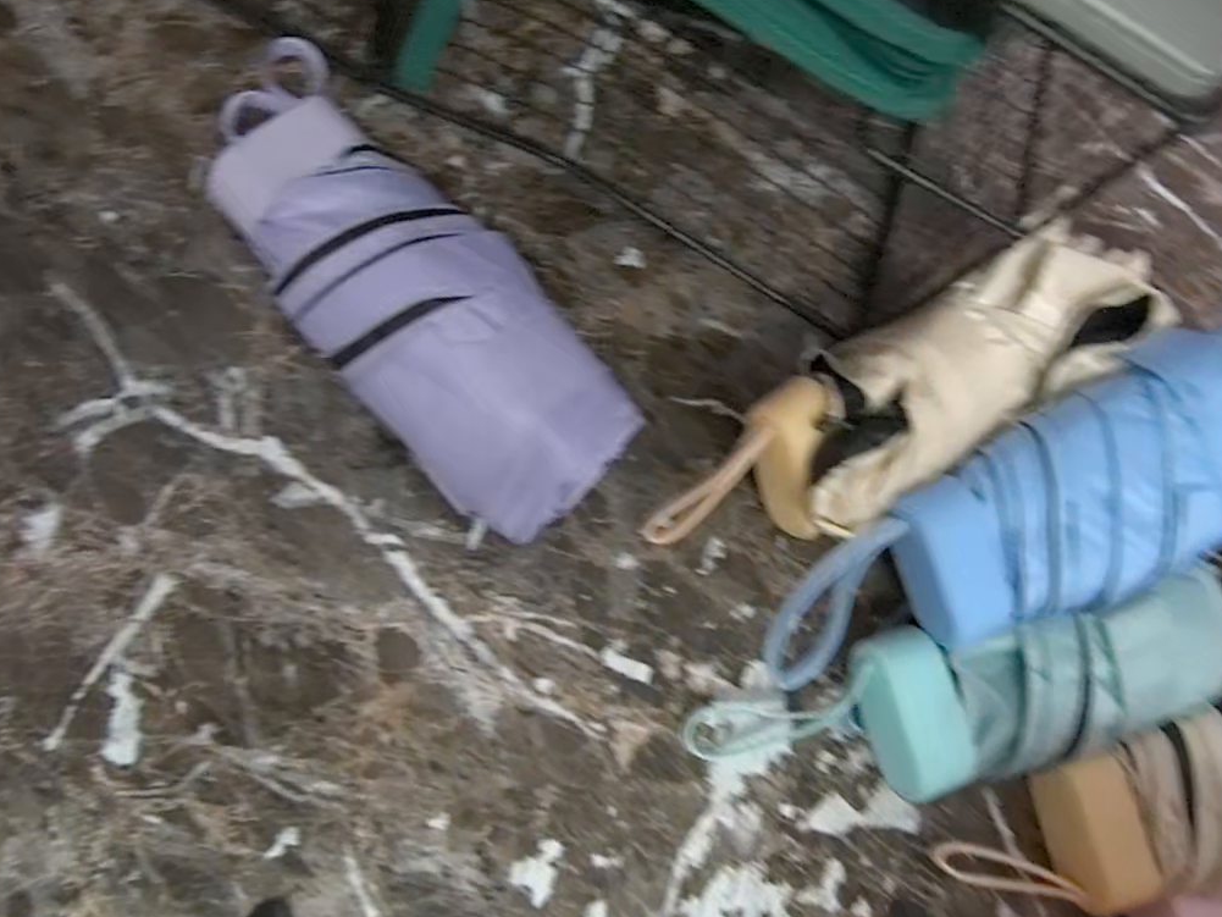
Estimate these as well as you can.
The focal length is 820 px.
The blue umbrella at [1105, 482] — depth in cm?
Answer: Approximately 27.6 centimeters.
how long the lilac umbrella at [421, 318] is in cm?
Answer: Approximately 19.2 centimeters.
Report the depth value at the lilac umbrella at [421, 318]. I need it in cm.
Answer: Approximately 26.0 centimeters.
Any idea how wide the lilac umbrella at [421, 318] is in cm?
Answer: Approximately 6.7 centimeters.
